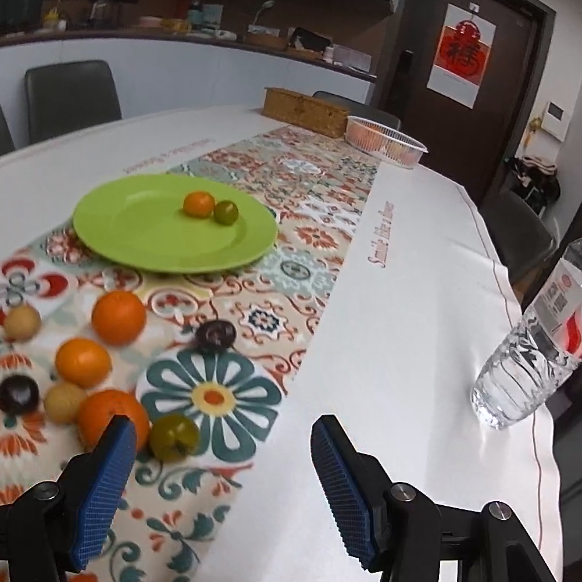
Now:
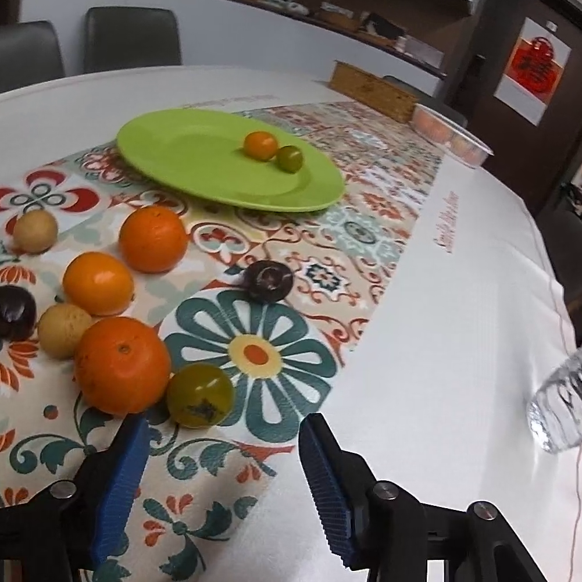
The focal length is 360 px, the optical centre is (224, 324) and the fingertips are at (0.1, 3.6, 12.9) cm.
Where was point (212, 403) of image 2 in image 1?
[183, 442]
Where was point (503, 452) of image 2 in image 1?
[447, 441]
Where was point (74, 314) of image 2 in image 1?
[69, 390]
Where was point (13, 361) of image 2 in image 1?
[28, 432]
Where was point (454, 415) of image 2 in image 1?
[393, 417]
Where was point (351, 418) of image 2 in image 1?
[297, 437]
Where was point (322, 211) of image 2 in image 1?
[259, 259]
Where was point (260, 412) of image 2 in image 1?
[223, 442]
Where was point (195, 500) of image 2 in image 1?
[184, 514]
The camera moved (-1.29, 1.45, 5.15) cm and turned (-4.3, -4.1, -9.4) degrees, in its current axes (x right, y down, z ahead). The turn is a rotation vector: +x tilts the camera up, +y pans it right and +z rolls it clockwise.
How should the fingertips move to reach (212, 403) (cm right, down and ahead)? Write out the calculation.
Same point in image 1: (183, 442)
Lens distortion: too large to triangulate
Depth by eye ≈ 14.0 cm
Right of the camera = (x - centre x) · depth / focal length = (212 - 224) · 14.0 / 360 = -0.5 cm
Down from the camera = (y - centre y) · depth / focal length = (403 - 324) · 14.0 / 360 = 3.1 cm
From the fingertips = (right, down, depth) - fingertips = (-0.5, 3.1, 14.0) - (0.1, 3.6, 12.9) = (-0.6, -0.5, 1.1) cm
Is that point where the fingertips would close? maybe
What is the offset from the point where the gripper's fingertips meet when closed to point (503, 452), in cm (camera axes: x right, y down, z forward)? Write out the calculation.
Same point in image 1: (447, 441)
Lens distortion: too large to triangulate
Depth by eye ≈ 17.9 cm
Right of the camera ≈ 19.2 cm
Down from the camera ≈ 8.8 cm
From the fingertips = (right, down, depth) - fingertips = (19.2, 8.8, 17.9) - (0.1, 3.6, 12.9) = (19.1, 5.2, 5.0) cm
Is that point where the fingertips would close? no
